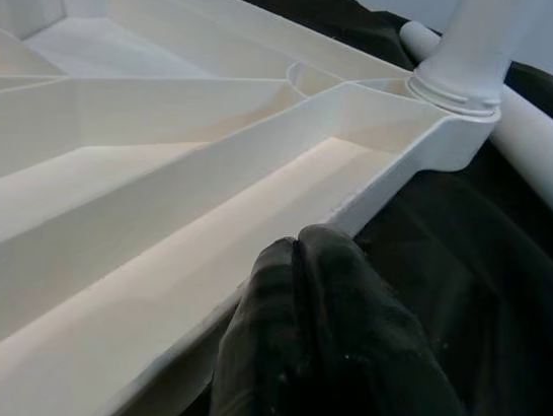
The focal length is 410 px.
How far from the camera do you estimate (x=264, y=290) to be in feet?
0.233

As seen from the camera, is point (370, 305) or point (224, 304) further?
point (224, 304)

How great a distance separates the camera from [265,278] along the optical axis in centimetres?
7.4

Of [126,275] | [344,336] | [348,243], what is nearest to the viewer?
[344,336]

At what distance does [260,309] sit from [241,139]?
0.098 m

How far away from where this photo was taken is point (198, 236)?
137 mm

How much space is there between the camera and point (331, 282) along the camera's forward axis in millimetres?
67

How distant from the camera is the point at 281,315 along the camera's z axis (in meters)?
0.065

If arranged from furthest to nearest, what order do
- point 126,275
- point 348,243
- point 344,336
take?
point 126,275, point 348,243, point 344,336

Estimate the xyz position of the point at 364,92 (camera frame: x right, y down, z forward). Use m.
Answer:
(0.045, -0.059, 0.209)

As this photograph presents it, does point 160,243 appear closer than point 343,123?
Yes

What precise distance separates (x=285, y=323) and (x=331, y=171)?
0.418 ft

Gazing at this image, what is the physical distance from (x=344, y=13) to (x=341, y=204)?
1.176ft

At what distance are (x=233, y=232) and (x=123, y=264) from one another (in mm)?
38

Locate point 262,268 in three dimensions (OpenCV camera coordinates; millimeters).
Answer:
(-3, 12, 79)

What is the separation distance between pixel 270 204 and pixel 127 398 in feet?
0.311

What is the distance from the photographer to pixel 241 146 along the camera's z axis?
0.511ft

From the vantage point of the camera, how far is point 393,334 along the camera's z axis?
0.061 m

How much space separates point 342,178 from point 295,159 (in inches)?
0.91

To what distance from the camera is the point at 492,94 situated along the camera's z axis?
8.06 inches

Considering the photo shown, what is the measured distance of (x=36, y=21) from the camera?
0.831 ft

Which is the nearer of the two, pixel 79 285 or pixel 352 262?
pixel 352 262

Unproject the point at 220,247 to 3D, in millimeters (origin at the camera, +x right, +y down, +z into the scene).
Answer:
(-18, 13, 135)
